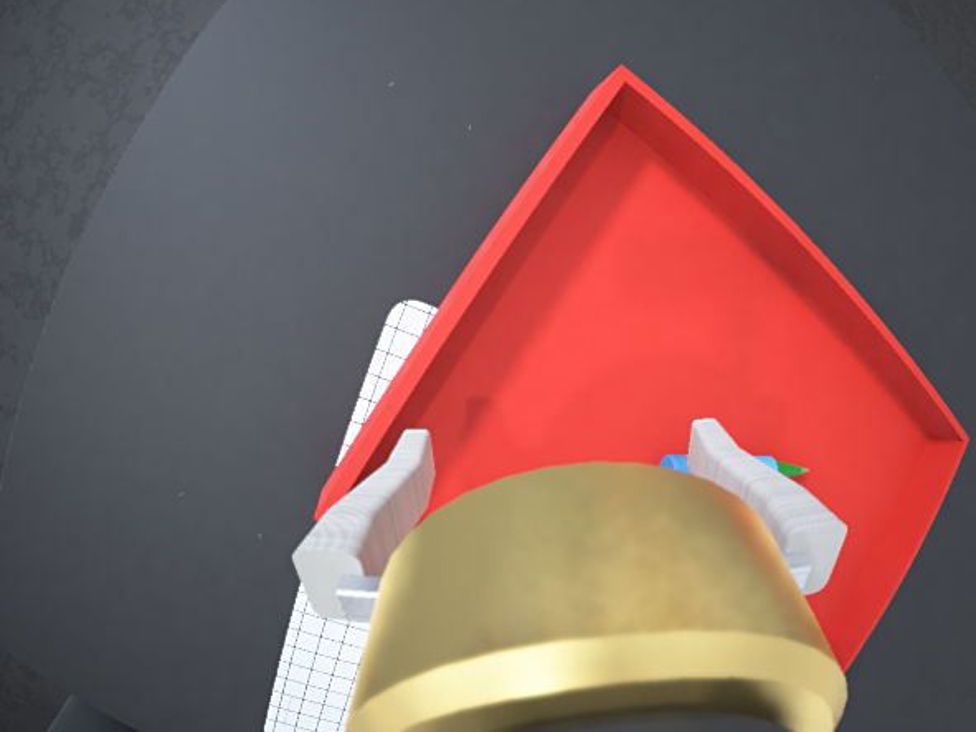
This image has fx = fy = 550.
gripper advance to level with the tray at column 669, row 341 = 78 millimeters
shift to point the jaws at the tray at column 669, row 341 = right 53 millimeters and up 4 millimeters
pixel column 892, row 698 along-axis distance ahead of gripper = 45 millimeters
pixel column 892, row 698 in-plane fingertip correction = right 301 millimeters and down 314 millimeters
